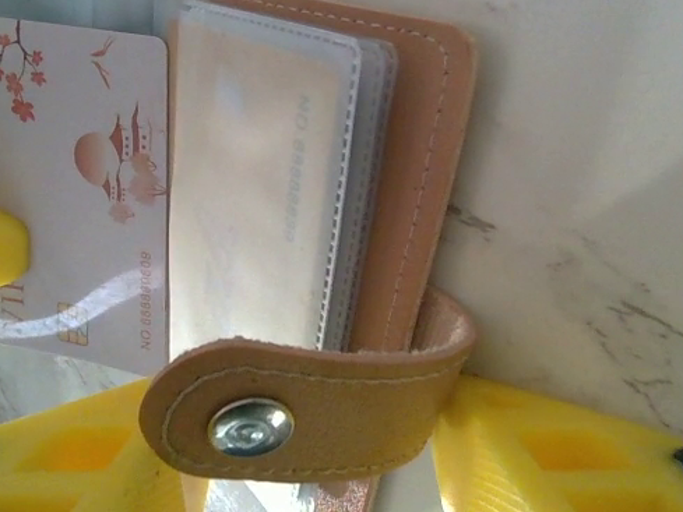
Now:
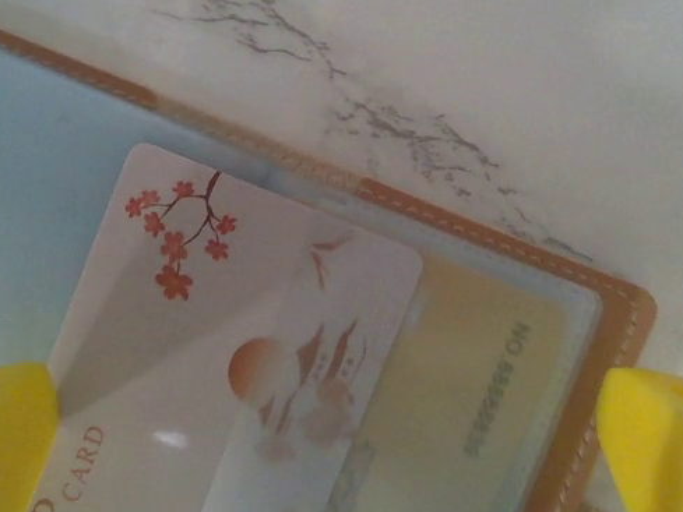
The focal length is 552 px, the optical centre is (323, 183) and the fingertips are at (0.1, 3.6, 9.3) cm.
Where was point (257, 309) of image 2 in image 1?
[76, 113]
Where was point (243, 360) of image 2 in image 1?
[81, 153]
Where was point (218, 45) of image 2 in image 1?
out of view
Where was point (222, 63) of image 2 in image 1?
out of view
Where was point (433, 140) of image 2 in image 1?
out of view
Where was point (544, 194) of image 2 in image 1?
out of view
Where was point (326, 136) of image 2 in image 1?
out of view
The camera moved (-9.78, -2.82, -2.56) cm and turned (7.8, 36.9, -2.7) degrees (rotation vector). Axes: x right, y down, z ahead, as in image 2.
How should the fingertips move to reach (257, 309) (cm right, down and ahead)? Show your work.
Same point in image 1: (76, 113)
Lens distortion: small
Corrected for the turn = (76, 113) rotated by (-7.8, -36.9, 2.7) degrees = (-652, 130)
Parallax in x = -652 − 257 = -909 px
Pixels from centre = -652 − 323 = -975 px
Depth = (focal length × move right − pixels from centre × move ahead) / parallax = (552 × (-9.78) − (-975) × (-2.56)) / (-909) = (-5398.56 − 2496) / (-909) = -7894.56 / (-909) = 8.7 cm
Right of the camera = (x − centre x) × depth / focal length = (257 − 323) × 8.7 / 552 = -1.0 cm
Down from the camera = (y − centre y) × depth / focal length = (309 − 183) × 8.7 / 552 = 2.0 cm
From the fingertips = (right, down, depth) − fingertips = (-1.0, 2.0, 8.7) − (0.1, 3.6, 9.3) = (-1.1, -1.6, -0.6) cm
Between the fingers? maybe
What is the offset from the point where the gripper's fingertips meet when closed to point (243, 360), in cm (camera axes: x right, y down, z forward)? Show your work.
Same point in image 1: (81, 153)
Lens distortion: small
Corrected for the turn = (81, 153) rotated by (-7.8, -36.9, 2.7) degrees = (-654, 204)
Parallax in x = -654 − 243 = -897 px
Pixels from centre = -654 − 323 = -977 px
Depth = (focal length × move right − pixels from centre × move ahead) / parallax = (552 × (-9.78) − (-977) × (-2.56)) / (-897) = (-5398.56 − 2501.12) / (-897) = -7899.68 / (-897) = 8.8 cm
Right of the camera = (x − centre x) × depth / focal length = (243 − 323) × 8.8 / 552 = -1.3 cm
Down from the camera = (y − centre y) × depth / focal length = (360 − 183) × 8.8 / 552 = 2.8 cm
From the fingertips = (right, down, depth) − fingertips = (-1.3, 2.8, 8.8) − (0.1, 3.6, 9.3) = (-1.4, -0.8, -0.5) cm
Between the fingers? yes
